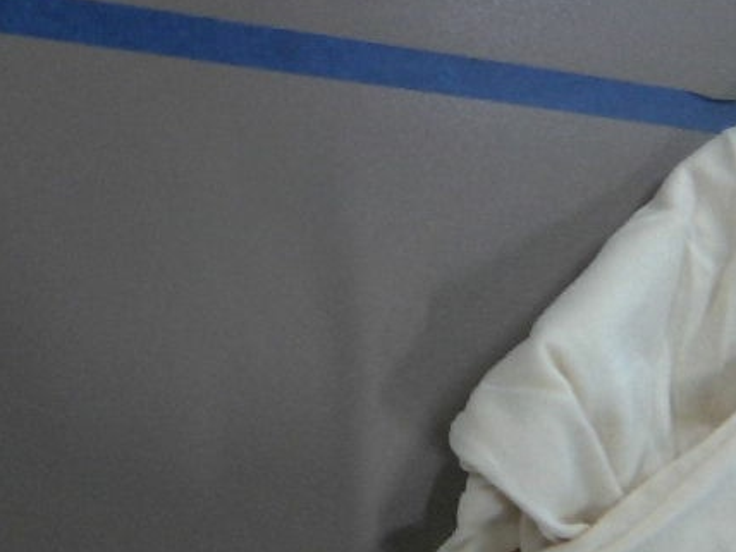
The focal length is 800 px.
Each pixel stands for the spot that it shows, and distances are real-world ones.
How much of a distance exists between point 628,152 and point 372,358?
3.18 inches

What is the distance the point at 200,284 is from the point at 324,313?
0.086ft

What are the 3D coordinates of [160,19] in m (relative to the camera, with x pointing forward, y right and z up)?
(0.168, -0.044, 0.055)

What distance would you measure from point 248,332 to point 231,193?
29 millimetres

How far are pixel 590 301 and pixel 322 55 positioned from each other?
0.257 feet

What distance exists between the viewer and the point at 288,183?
0.560 ft

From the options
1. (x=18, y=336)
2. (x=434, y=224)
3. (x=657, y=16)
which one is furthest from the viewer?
(x=657, y=16)

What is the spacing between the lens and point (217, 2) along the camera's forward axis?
0.172 metres

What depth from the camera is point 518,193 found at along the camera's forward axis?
183 millimetres

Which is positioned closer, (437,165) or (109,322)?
(109,322)

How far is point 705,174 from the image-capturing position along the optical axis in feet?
0.598

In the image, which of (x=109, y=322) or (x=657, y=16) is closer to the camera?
(x=109, y=322)

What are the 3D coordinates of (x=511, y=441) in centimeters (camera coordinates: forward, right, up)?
(15.9, 2.8, -3.2)

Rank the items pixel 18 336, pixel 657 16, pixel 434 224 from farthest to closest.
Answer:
pixel 657 16
pixel 434 224
pixel 18 336

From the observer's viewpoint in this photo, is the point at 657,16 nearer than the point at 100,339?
No

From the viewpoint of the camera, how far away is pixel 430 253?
176 millimetres

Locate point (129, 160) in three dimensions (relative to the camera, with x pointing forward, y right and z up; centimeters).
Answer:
(16.3, -4.9, 2.4)

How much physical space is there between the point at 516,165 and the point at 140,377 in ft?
0.312

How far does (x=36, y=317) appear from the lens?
0.155m

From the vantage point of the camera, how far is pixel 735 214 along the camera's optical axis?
179mm

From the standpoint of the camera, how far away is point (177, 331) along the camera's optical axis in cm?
16.1

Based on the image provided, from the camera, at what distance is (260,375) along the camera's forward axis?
0.164 meters

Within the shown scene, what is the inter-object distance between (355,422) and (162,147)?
7.0 centimetres
